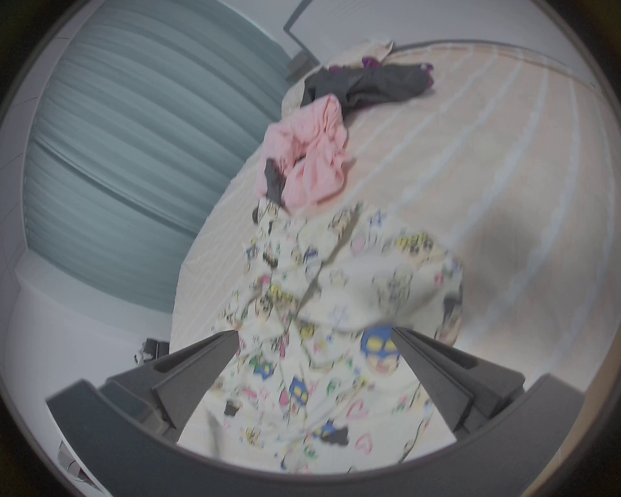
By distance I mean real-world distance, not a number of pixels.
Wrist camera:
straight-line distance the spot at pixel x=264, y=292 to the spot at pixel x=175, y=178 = 58.4 inches
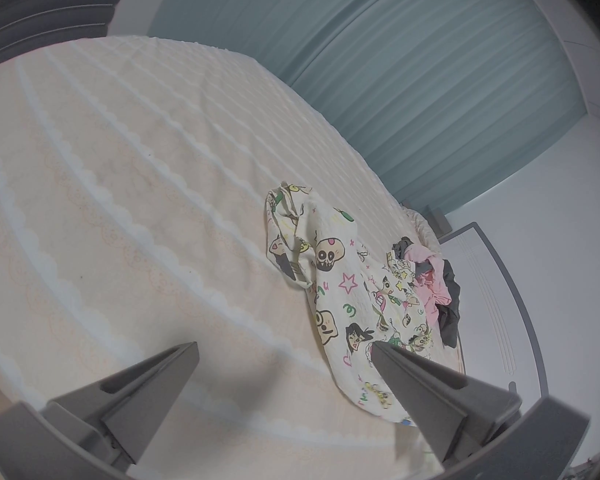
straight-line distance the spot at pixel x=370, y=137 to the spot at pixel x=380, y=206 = 34.6 inches
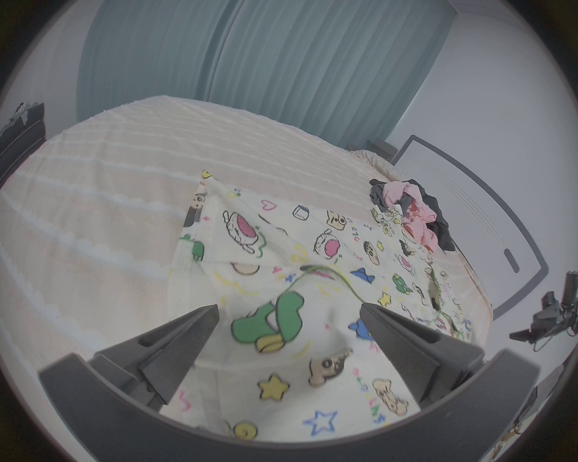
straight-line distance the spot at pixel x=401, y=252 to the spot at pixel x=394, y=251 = 1.4 inches
